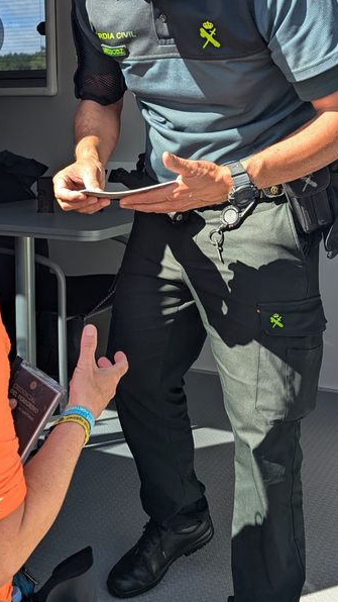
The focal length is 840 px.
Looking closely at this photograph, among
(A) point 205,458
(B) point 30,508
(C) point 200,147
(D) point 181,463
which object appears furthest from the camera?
(A) point 205,458

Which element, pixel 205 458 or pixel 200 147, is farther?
pixel 205 458

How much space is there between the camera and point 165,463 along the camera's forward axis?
236 cm

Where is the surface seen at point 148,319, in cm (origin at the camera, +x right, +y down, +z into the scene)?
(-5, 5, 220)

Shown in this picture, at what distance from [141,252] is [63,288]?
1.20 m

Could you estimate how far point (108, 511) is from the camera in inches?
119

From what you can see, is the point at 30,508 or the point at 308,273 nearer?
the point at 30,508

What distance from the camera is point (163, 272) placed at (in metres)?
2.16

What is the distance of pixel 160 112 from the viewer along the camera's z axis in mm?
2056

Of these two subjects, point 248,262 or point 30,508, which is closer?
point 30,508

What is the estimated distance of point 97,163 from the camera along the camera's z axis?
2.18 m

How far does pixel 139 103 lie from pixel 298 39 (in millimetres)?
596

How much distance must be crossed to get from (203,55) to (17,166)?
2.36 metres

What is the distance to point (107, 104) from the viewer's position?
7.70 ft

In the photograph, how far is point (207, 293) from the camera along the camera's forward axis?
6.77 feet

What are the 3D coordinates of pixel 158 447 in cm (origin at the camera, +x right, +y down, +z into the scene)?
(-3, 40, 233)

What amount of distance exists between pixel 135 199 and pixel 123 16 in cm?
47

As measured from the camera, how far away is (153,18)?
1911 millimetres

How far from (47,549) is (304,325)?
1.31 meters

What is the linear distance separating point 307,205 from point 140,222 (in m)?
0.50

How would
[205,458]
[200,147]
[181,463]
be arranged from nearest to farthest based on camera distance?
1. [200,147]
2. [181,463]
3. [205,458]

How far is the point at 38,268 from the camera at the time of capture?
14.0 feet

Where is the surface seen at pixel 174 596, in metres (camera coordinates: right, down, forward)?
(0.01, 0.85, 2.51)
